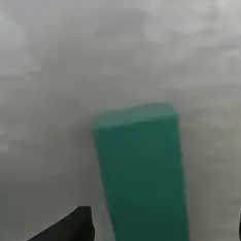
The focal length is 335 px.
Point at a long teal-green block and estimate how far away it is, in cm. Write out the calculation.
Location: (144, 196)
Endpoints: (109, 214), (185, 199)
Apparent span = √((185 − 109)² + (214 − 199)²) = 77 px
Physical span ≈ 2.6 cm
Distance from the camera = focal length × physical span / apparent span = 335 × 2.6 / 77 = 11.3 cm
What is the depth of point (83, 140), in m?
0.119
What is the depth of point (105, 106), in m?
0.114
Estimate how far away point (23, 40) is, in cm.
10.2
